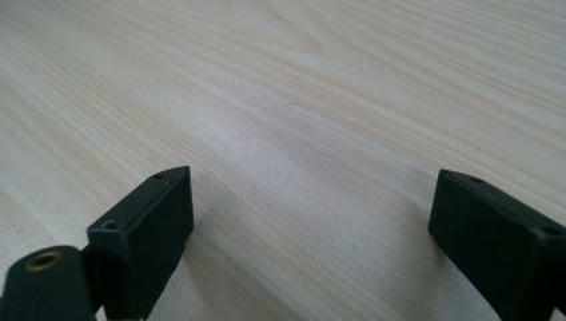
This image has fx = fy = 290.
Q: Between pixel (x=363, y=233) and pixel (x=289, y=26), which is further from where the shot was taken?
A: Pixel (x=289, y=26) is farther.
Q: Would you say pixel (x=407, y=23) sits under 10 cm away from the camera?
A: no
Q: What distance is there between pixel (x=555, y=202) and pixel (x=407, y=23)?
A: They're about 10.7 cm apart.
Q: How far does the camera sit from pixel (x=555, y=202)?
A: It's 10.7 cm away.
Q: how far apart pixel (x=242, y=98) and pixel (x=289, y=26)
A: Just about 5.4 cm.
